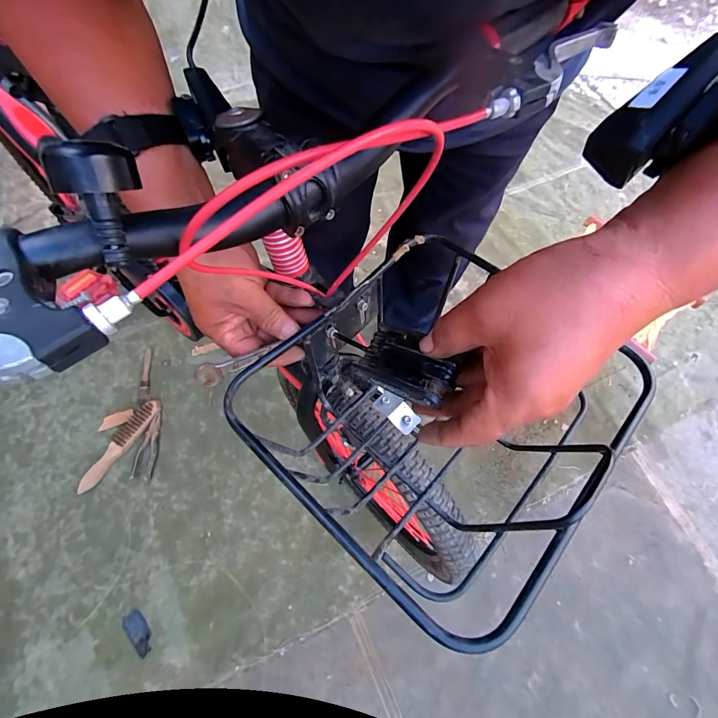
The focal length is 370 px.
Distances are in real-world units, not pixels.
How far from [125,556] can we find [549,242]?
4.818 ft

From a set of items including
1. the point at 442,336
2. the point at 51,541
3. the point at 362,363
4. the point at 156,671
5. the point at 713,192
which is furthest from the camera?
the point at 51,541

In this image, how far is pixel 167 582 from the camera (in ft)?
2.673

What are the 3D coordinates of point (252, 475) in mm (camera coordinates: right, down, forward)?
(-263, 288, 902)

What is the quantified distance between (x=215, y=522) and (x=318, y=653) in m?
0.359

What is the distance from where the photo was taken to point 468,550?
495 mm

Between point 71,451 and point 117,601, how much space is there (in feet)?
1.193

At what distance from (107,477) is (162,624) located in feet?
1.158

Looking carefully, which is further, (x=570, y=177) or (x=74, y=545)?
(x=570, y=177)

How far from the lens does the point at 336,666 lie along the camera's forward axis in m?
0.770

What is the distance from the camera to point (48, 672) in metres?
0.741

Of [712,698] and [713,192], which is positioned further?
[712,698]

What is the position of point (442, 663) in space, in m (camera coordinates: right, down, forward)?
(0.177, 0.650, 0.780)

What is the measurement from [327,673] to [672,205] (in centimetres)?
96.8

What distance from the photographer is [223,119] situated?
24.6 cm

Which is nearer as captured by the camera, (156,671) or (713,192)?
(713,192)

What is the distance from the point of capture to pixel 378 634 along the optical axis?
790 millimetres

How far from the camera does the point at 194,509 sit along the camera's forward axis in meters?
0.870

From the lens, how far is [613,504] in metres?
0.905

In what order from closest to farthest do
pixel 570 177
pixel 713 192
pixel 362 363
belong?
pixel 713 192, pixel 362 363, pixel 570 177

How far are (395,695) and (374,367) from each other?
0.834 metres

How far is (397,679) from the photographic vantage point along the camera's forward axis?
76.1cm

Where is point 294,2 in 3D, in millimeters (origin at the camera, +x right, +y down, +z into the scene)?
(-46, -251, 258)
